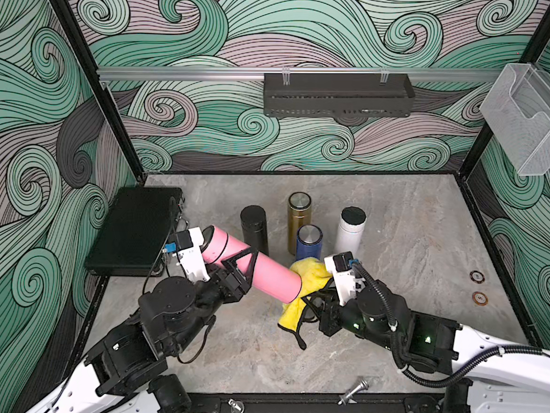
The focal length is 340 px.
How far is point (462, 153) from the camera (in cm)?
121.7
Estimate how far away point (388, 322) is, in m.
0.504
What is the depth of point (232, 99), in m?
1.061
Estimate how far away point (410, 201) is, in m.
1.155
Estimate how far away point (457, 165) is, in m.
1.263
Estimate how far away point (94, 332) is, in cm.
87.7
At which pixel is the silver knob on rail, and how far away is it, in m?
(237, 409), 0.725 m
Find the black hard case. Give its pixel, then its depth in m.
(125, 211), 1.053 m
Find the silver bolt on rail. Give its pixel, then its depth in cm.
(349, 397), 76.5 cm
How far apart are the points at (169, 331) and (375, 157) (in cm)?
96.9
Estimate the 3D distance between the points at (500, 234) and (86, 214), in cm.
125.0
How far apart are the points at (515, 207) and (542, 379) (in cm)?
68.8
